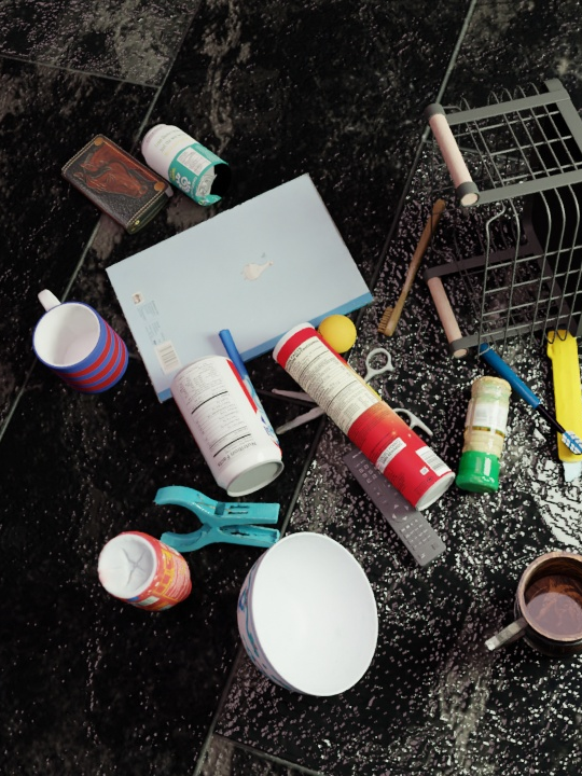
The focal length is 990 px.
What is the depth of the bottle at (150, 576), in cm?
91.3
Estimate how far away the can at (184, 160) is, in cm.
111.7
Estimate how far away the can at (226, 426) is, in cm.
99.2
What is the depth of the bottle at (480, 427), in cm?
96.4
